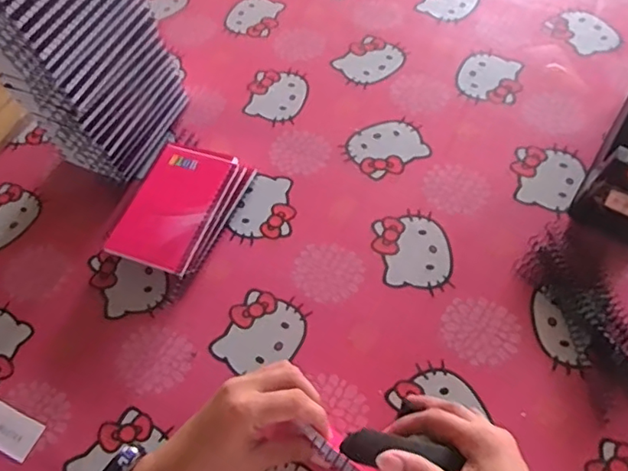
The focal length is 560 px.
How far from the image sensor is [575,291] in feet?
1.648

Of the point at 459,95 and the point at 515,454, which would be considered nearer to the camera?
the point at 515,454

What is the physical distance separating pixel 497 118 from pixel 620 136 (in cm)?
13.9

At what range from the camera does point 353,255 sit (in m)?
0.545

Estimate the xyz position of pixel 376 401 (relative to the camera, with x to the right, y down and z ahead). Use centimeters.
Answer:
(5.2, 13.9, 47.1)

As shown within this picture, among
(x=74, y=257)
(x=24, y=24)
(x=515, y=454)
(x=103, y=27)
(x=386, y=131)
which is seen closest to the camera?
(x=515, y=454)

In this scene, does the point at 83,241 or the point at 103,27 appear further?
the point at 83,241

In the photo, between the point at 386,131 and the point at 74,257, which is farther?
the point at 386,131

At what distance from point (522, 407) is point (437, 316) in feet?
0.330

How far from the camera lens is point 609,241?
0.513 metres

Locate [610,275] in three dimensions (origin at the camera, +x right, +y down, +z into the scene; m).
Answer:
(0.266, 0.036, 0.505)

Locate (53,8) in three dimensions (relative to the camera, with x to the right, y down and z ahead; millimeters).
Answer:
(-209, -182, 443)

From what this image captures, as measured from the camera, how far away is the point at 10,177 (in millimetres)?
621

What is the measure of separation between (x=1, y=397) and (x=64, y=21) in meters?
0.331

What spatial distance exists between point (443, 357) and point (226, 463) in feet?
0.685

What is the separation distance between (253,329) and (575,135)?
0.399 meters

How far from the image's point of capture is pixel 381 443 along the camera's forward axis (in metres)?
0.365

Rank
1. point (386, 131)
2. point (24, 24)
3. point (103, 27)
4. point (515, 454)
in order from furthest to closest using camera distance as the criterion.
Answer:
point (386, 131) → point (103, 27) → point (24, 24) → point (515, 454)

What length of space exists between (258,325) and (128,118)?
257mm

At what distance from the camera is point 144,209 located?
0.545 meters

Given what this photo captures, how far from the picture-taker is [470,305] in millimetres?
510

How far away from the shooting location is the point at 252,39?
72.2 centimetres

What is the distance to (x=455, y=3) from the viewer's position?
73.1 cm
